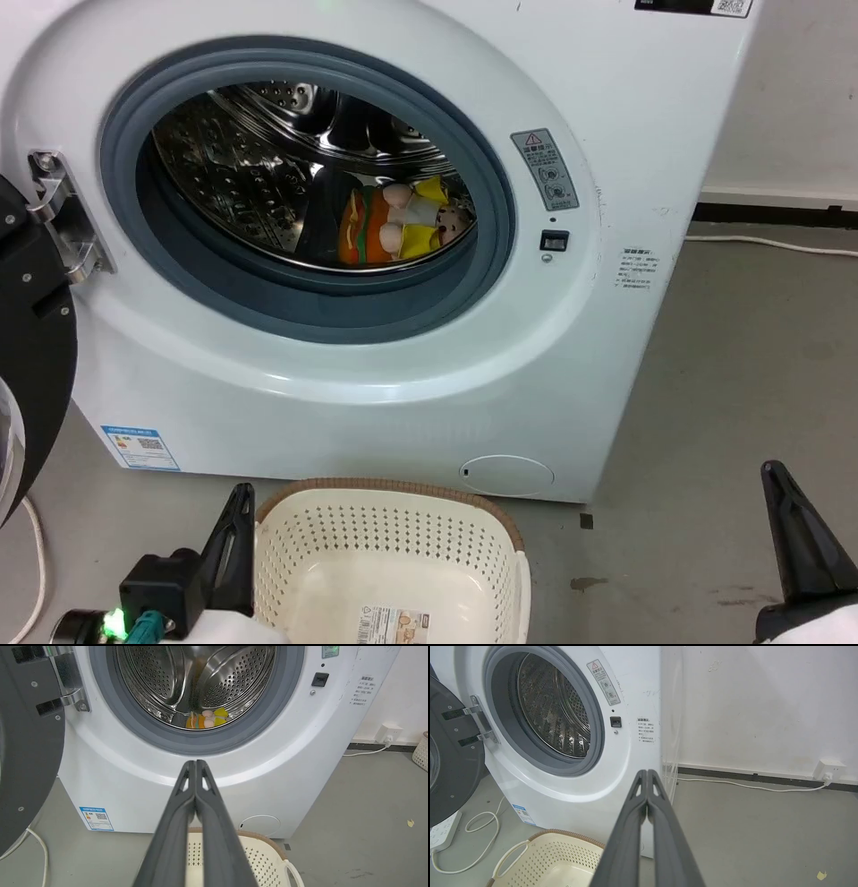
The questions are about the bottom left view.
### Length of the straight line joining the plush laundry located at <208, 720> and the basket located at <264, 854>?
roughly 38.2 centimetres

### Length of the straight line joining the spot at pixel <257, 861> and the spot at pixel <326, 652>?
roughly 46.5 centimetres

### Length of the straight line joining the spot at pixel <94, 801> and the spot at pixel <8, 806>?
roughly 21.6 centimetres

